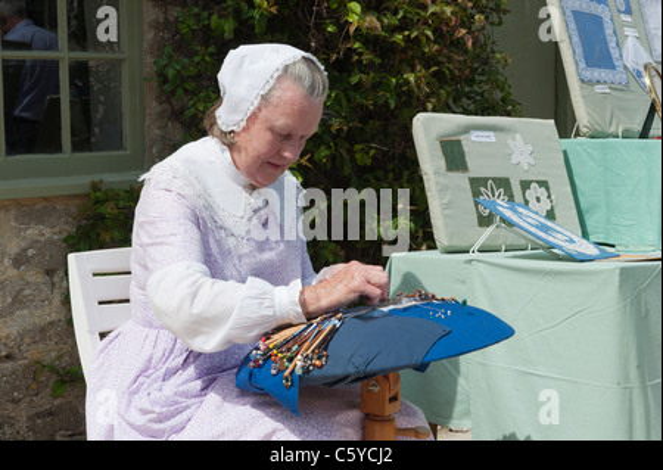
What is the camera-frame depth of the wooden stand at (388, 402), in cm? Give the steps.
Opposite edges: (363, 431), (431, 431)
Actual size across the line of sight ≈ 14.6 cm
Size in the image = 431 − 363 = 68 px
Focal length ≈ 900 px
Distance from the camera = focal length × actual size / size in the image = 900 × 14.6 / 68 = 193.2 cm
